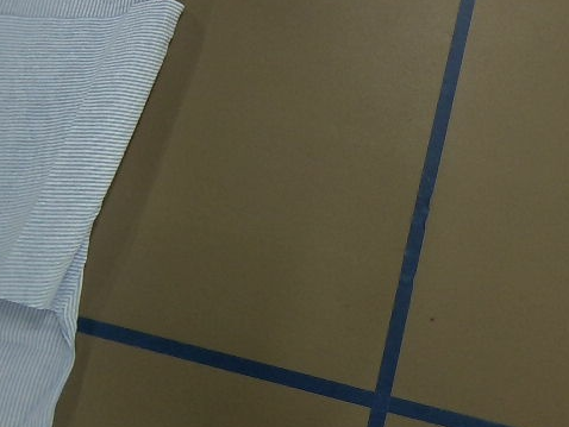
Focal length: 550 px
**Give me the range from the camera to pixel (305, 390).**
Around 13.8 in

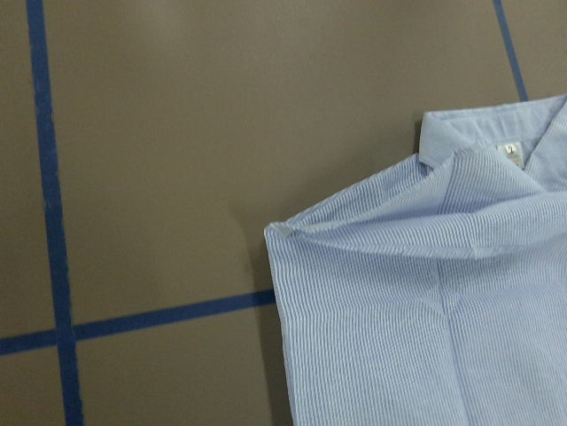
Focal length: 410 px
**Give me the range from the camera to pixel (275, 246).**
Around 10.9 in

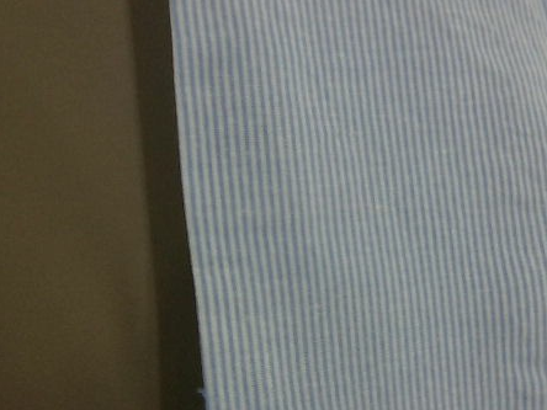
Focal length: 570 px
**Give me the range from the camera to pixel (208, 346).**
Around 5.9 in

